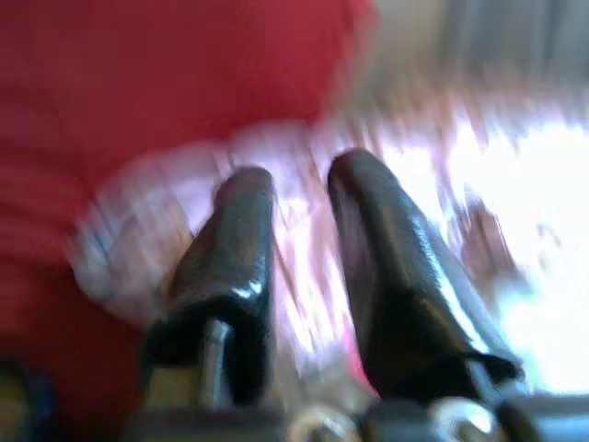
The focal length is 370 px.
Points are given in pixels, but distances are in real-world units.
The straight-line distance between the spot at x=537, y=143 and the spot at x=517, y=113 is 153 mm.
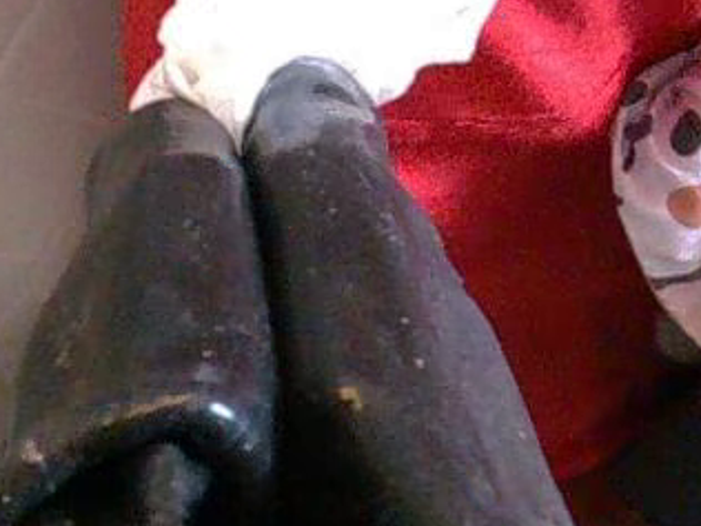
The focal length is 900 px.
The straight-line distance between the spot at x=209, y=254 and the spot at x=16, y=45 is 338 mm.
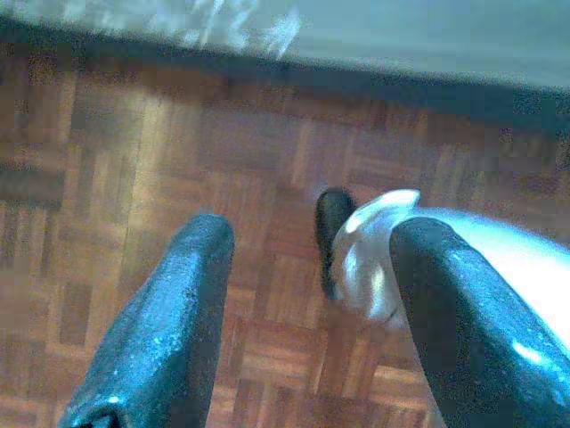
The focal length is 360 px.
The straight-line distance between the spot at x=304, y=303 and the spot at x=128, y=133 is 437 mm.
